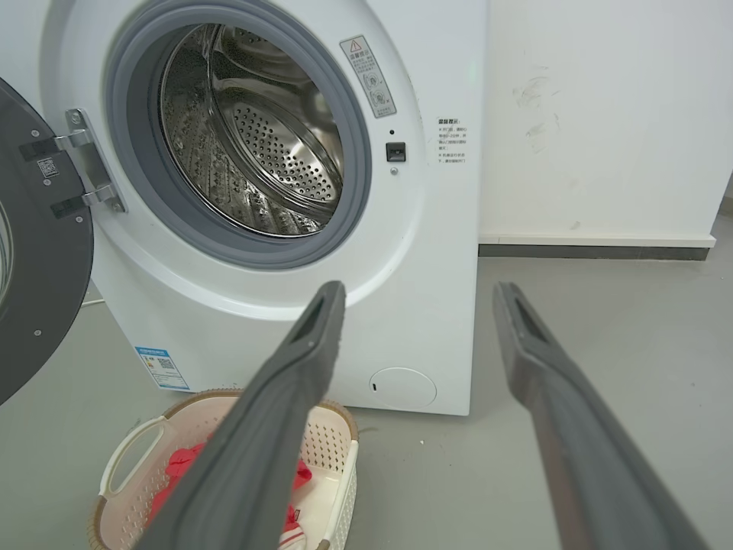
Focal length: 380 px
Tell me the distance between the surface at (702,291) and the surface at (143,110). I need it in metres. Approximately 1.223 metres.
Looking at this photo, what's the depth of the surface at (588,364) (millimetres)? Approximately 734 millimetres.
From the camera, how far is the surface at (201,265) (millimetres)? Approximately 605 millimetres.
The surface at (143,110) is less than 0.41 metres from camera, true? No.
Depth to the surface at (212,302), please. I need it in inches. Approximately 24.6 inches.
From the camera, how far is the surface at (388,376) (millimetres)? Approximately 626 millimetres.
